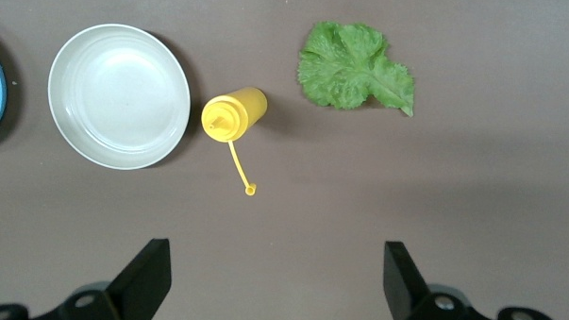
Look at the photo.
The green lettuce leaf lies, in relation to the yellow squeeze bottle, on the right side of it in the image.
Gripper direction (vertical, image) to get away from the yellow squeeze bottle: down.
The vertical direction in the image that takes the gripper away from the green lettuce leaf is down.
